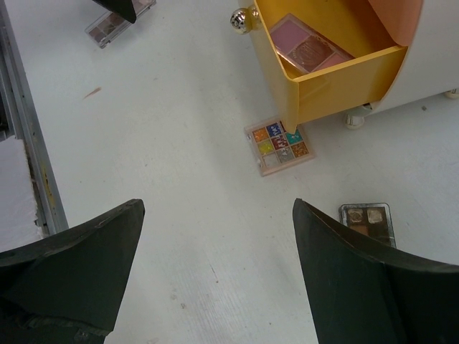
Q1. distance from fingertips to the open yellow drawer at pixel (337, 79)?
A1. 13.2 centimeters.

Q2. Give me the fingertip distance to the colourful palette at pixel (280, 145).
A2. 22.8 centimeters.

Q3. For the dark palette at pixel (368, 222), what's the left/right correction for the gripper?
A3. 15.9 centimeters to the right.

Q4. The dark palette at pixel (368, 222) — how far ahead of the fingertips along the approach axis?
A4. 7.5 centimeters.

